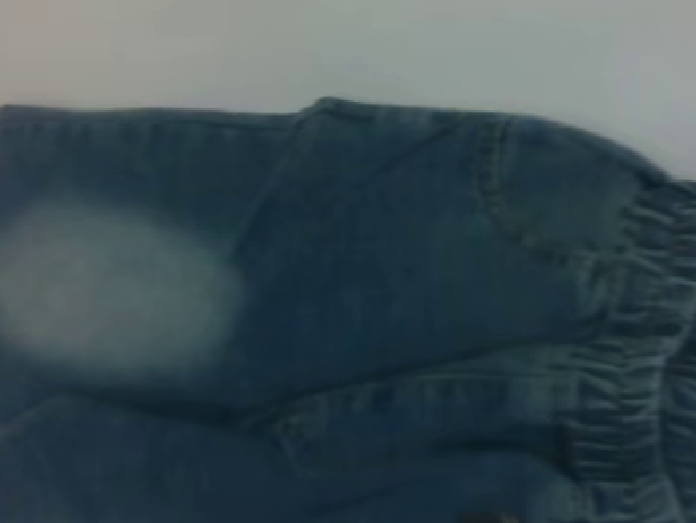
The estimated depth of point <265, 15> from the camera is 62.8 cm.
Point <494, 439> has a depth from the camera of 44.8 cm.
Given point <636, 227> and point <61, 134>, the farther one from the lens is point <61, 134>.
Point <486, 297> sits 47.6 cm from the camera.
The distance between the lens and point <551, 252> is 47.3 cm.
